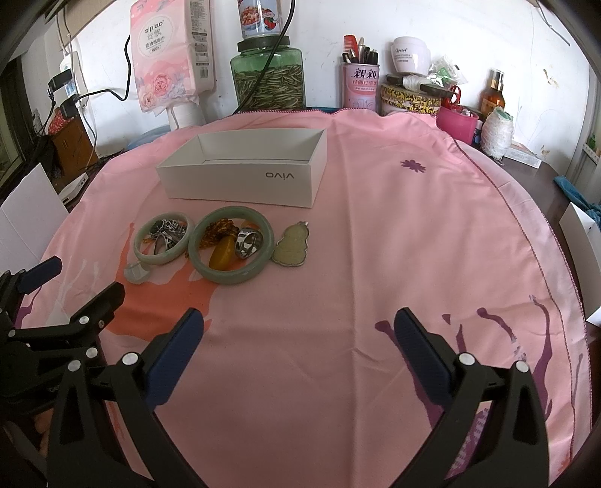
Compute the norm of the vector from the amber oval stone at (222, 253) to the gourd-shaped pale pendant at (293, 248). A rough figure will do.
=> 6 cm
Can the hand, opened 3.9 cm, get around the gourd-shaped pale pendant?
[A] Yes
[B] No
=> A
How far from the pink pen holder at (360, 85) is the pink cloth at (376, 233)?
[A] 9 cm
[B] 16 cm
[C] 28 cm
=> C
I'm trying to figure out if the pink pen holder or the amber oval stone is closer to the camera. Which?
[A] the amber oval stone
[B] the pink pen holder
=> A
